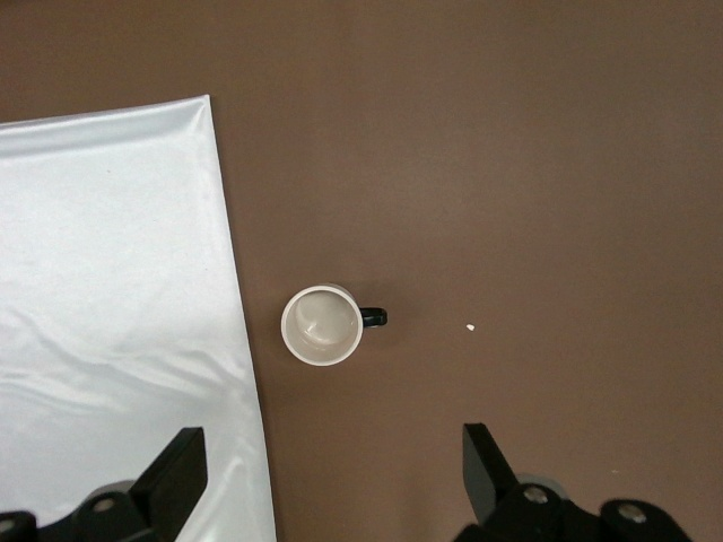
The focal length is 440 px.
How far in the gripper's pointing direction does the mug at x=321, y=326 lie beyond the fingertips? 41.9cm
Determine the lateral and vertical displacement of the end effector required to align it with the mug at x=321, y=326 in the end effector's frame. 4.2cm left, 6.1cm down
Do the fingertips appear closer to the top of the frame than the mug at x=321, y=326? no
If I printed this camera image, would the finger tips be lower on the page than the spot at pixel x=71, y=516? no
